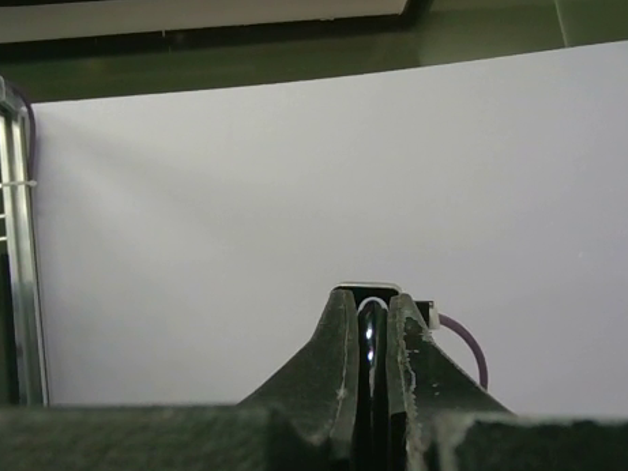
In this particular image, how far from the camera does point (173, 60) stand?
2.111 meters

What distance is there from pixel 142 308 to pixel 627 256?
740 millimetres

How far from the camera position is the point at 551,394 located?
0.853 metres

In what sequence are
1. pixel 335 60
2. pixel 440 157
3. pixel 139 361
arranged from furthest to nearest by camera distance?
pixel 335 60
pixel 440 157
pixel 139 361

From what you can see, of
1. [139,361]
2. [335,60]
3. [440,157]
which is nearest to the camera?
[139,361]

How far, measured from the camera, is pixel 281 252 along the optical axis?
2.863 feet

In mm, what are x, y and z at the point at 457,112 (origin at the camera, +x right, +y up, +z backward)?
(228, 196, -916)

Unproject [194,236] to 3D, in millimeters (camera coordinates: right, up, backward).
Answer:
(-169, -1, -872)

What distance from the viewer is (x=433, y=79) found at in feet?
3.029

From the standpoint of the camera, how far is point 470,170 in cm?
90.2

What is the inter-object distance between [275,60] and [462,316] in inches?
58.78

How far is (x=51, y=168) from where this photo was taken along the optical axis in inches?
34.59

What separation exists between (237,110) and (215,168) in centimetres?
9.4

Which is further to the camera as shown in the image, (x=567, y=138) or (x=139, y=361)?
(x=567, y=138)

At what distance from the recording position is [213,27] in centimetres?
212.8

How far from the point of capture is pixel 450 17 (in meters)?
2.010

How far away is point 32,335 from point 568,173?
816mm

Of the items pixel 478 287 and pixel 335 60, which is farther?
pixel 335 60

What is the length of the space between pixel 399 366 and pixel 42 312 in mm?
849

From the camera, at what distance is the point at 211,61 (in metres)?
2.110

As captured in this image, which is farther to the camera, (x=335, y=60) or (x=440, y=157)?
(x=335, y=60)

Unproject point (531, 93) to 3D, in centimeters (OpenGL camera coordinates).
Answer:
(35.6, 23.2, -92.6)

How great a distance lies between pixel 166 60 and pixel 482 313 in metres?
1.628
